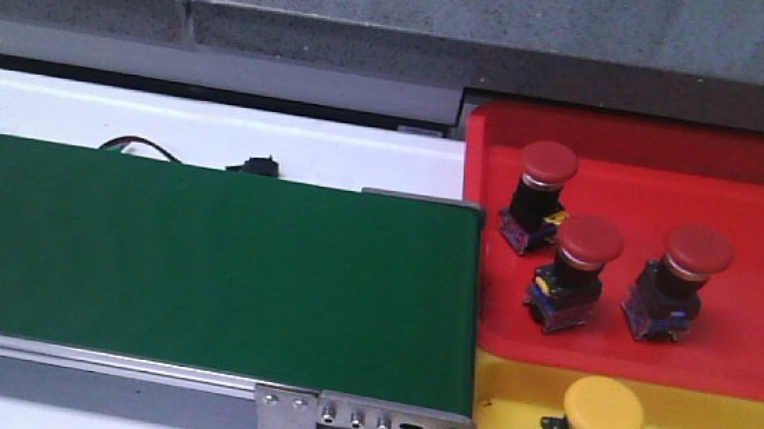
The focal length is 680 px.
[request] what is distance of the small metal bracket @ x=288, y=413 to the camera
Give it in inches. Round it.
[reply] 14 inches, roughly.
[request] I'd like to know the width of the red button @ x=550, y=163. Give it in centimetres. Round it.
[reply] Best guess: 4 centimetres.
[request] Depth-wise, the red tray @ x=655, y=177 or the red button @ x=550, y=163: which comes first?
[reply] Closer: the red button
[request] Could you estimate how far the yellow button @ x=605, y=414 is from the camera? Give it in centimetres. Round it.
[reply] 33 centimetres from the camera.
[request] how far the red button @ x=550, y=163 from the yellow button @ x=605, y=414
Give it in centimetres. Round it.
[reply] I get 18 centimetres.
